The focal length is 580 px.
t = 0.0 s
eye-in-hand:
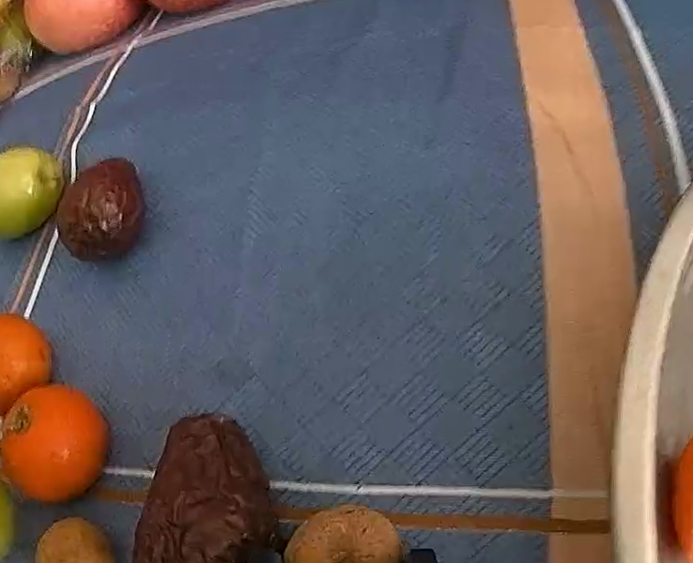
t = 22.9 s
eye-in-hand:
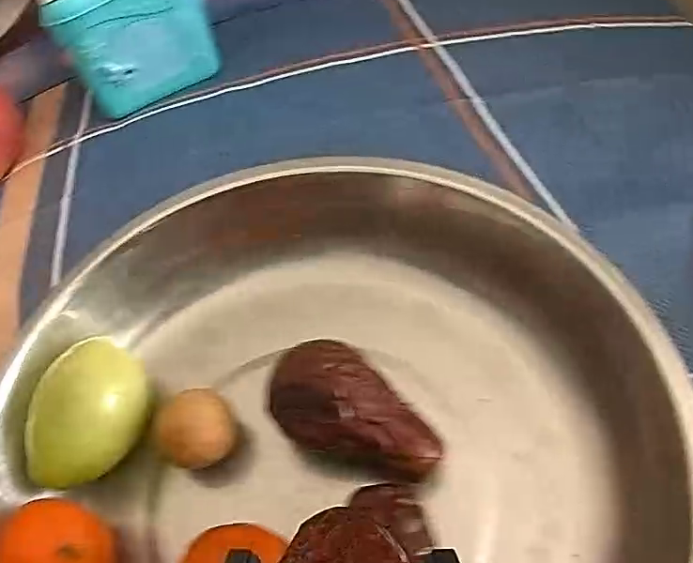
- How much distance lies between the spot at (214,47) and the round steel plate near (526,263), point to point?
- 213 millimeters
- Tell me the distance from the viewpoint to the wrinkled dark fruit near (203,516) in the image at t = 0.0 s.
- 116 millimeters
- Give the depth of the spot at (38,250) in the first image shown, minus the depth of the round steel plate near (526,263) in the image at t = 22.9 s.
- 41 millimeters
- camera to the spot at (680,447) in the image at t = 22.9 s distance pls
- 130 millimeters
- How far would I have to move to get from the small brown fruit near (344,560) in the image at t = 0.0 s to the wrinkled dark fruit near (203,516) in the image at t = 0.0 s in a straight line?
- 36 millimeters
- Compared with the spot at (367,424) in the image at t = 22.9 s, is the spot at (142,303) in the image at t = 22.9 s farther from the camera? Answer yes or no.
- yes
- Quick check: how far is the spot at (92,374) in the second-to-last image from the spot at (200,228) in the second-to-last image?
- 61 millimeters
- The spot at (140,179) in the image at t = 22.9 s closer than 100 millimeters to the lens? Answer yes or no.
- no
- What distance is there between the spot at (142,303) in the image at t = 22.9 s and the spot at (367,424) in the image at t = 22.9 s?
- 99 millimeters
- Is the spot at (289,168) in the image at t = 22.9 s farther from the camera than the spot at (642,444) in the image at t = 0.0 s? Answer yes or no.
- yes
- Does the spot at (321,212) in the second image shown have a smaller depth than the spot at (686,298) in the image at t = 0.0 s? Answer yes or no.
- no
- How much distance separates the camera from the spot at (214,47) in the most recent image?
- 296 millimeters
